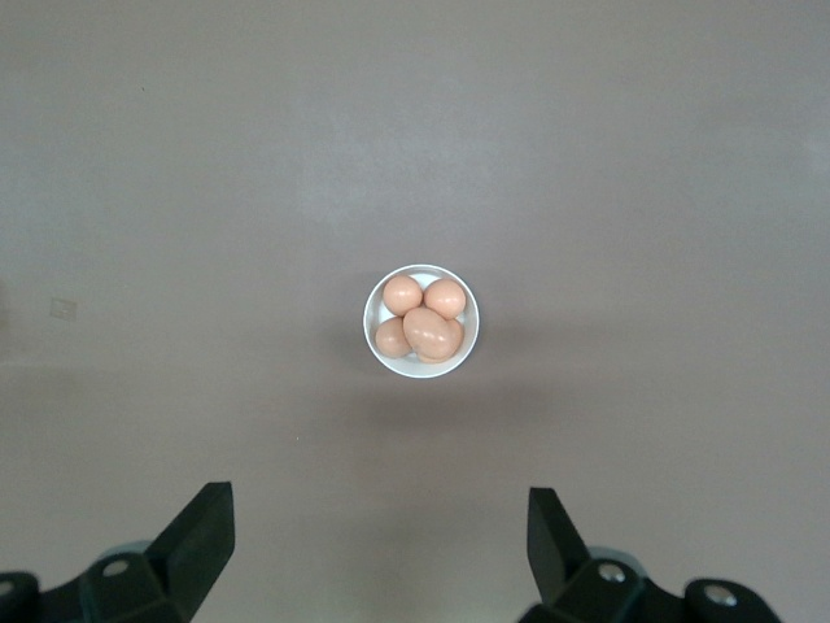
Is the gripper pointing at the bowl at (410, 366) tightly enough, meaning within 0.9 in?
Nope
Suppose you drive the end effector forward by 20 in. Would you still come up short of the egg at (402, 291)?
Nope
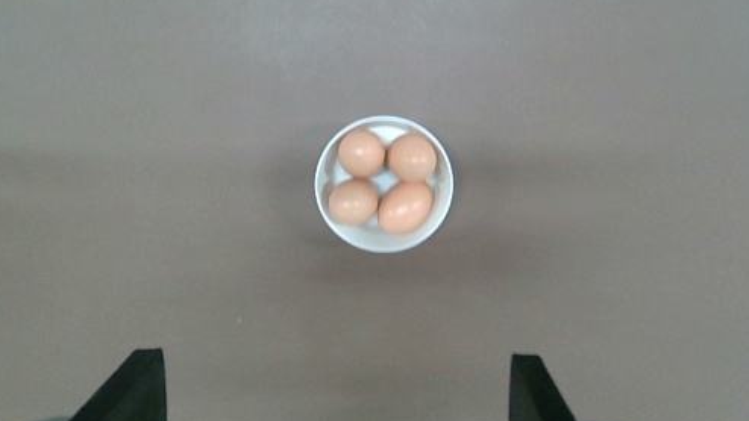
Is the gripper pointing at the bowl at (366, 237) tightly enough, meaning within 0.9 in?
Nope
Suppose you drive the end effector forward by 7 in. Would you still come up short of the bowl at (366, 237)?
Yep
